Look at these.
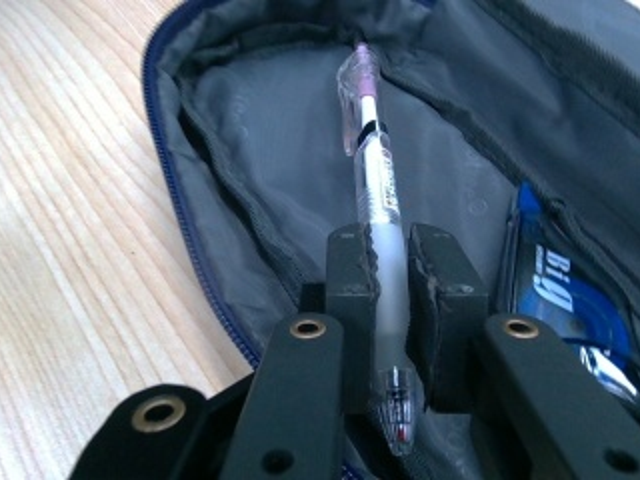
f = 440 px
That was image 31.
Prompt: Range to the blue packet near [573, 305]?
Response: around 11.6 cm

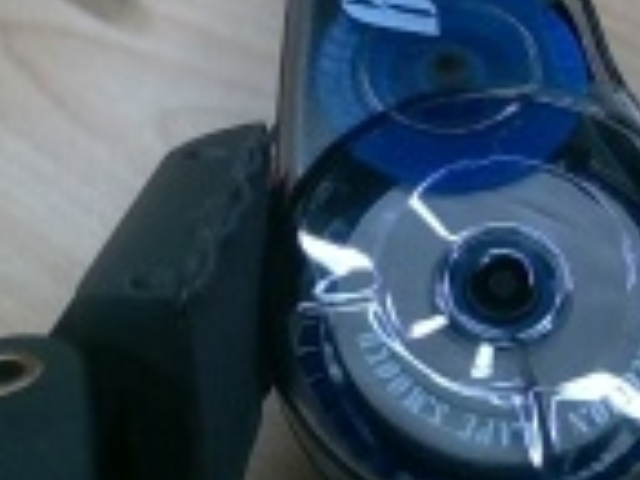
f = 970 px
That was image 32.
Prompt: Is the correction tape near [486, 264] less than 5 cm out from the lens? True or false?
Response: false

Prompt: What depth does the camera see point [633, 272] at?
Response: around 8.2 cm

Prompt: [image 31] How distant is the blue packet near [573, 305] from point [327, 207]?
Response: around 7.9 cm

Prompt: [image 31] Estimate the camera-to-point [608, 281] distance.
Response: around 12.4 cm

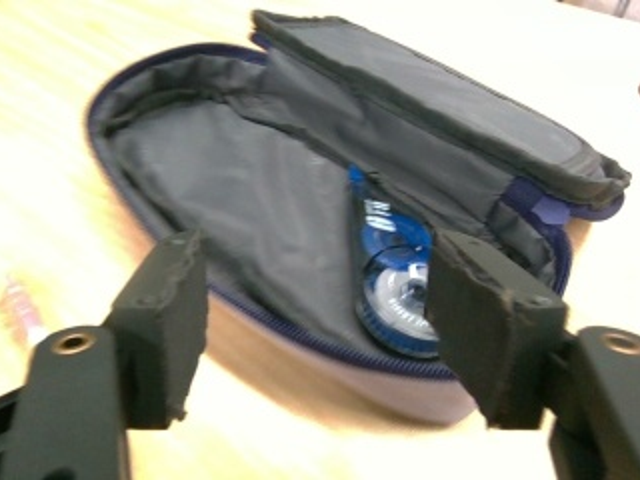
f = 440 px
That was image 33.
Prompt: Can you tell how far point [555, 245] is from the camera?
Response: around 18.0 cm

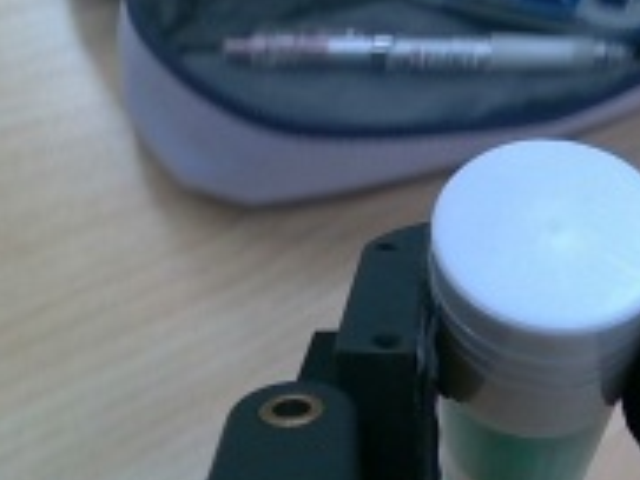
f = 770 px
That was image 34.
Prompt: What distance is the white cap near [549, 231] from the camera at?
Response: around 8.9 cm

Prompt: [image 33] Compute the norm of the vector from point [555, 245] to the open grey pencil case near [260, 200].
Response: around 12.9 cm

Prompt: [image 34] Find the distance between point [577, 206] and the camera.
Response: around 9.1 cm

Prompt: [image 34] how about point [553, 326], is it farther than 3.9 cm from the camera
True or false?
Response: true

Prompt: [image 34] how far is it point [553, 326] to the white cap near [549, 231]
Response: around 1.4 cm

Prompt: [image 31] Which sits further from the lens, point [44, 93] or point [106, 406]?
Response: point [44, 93]

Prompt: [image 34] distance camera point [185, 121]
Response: around 22.4 cm

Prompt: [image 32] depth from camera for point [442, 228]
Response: around 8.5 cm

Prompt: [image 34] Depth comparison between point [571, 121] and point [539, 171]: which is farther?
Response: point [571, 121]

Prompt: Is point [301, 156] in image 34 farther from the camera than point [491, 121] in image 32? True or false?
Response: true

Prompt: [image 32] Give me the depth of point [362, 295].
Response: around 8.5 cm

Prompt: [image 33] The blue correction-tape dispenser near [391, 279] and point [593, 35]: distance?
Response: around 29.3 cm

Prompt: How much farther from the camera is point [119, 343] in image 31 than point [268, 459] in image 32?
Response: 2.4 cm

